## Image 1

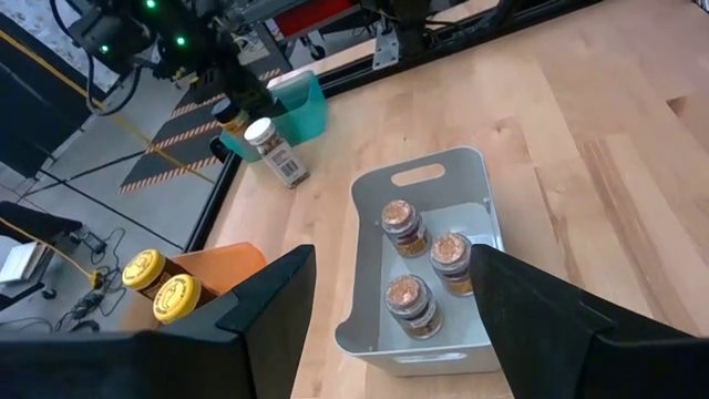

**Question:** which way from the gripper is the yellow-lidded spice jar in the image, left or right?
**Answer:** left

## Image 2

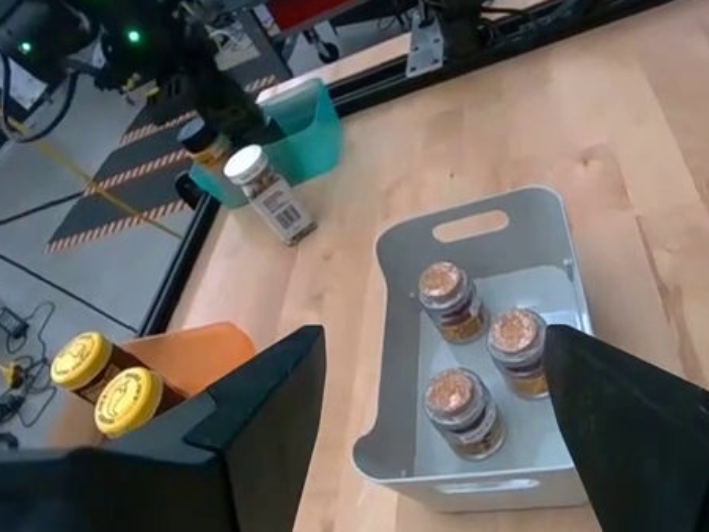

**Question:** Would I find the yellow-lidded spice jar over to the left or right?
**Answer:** left

